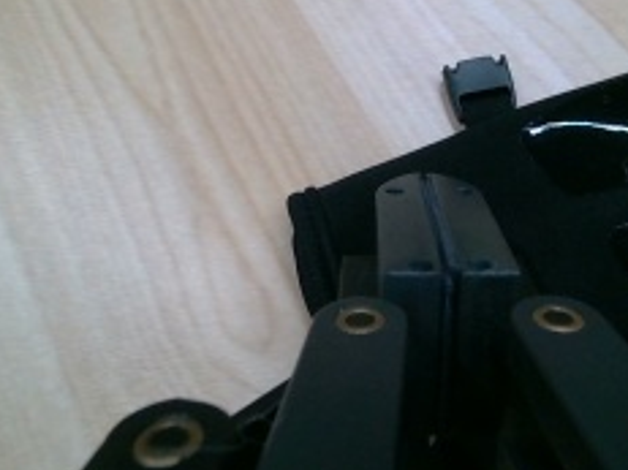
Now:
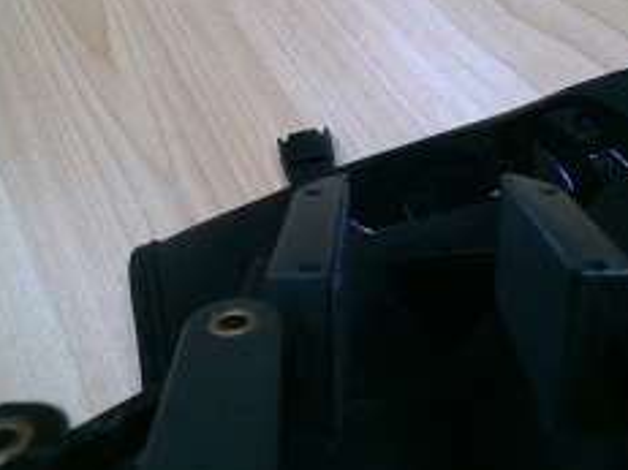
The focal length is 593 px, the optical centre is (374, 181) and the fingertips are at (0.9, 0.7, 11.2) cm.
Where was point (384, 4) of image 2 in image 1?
out of view
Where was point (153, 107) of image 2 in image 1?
[145, 30]
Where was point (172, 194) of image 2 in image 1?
[168, 139]
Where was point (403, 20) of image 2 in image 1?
out of view
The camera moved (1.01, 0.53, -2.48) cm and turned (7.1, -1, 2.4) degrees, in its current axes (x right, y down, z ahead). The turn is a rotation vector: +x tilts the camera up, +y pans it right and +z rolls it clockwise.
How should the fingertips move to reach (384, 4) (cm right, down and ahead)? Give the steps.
Same point in image 1: out of view, so can't triangulate
Estimated depth ≈ 17.9 cm
Right of the camera = (x − centre x) × depth ÷ focal length = (384 − 374) × 17.9 ÷ 593 = 0.3 cm
Down from the camera = (y − centre y) × depth ÷ focal length = (4 − 181) × 17.9 ÷ 593 = -5.3 cm
Offset = (right, down, depth) − fingertips = (0.3, -5.3, 17.9) − (0.9, 0.7, 11.2) = (-0.6, -6.0, 6.7) cm
If I closed now, would that point be between the fingertips? no
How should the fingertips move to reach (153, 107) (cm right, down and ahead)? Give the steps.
Same point in image 1: (145, 30)
Lens distortion: small
Corrected for the turn = (145, 30) rotated by (-7.1, 1, -2.4) degrees = (157, 116)
Disparity in y = 116 − 107 = 9 px, too small to triangulate
Estimated depth ≈ 16.5 cm
Right of the camera = (x − centre x) × depth ÷ focal length = (153 − 374) × 16.5 ÷ 593 = -6.1 cm
Down from the camera = (y − centre y) × depth ÷ focal length = (107 − 181) × 16.5 ÷ 593 = -2.1 cm
Offset = (right, down, depth) − fingertips = (-6.1, -2.1, 16.5) − (0.9, 0.7, 11.2) = (-7.0, -2.8, 5.3) cm
If I closed now, would that point be between the fingertips? no
